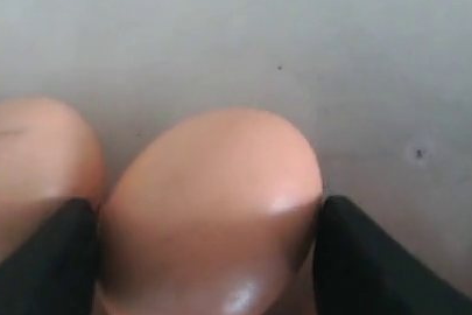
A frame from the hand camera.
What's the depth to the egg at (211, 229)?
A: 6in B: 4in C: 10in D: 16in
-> B: 4in
